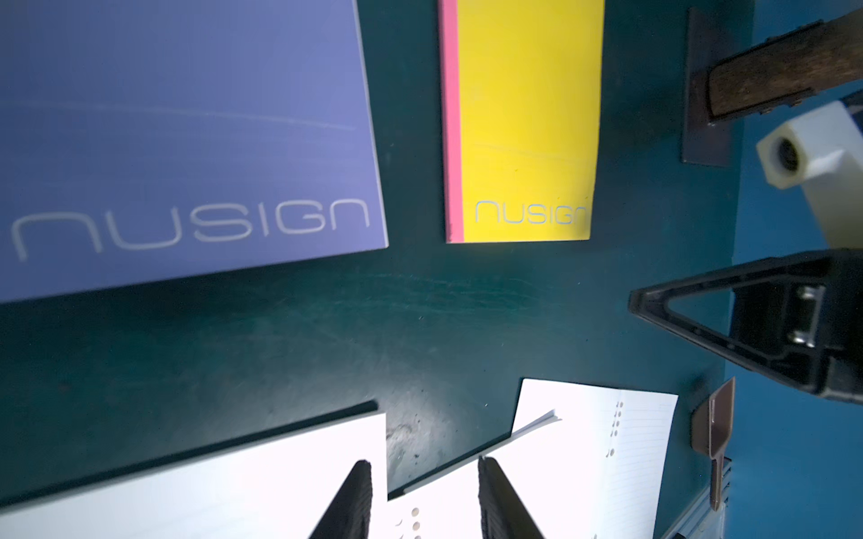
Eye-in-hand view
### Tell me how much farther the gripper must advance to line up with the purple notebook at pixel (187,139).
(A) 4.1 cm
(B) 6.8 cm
B

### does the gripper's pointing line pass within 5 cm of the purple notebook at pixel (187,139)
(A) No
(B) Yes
A

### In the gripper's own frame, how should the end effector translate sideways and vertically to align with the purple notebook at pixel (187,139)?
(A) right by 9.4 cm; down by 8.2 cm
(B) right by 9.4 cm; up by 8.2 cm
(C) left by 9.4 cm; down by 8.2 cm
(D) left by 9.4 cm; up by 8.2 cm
D

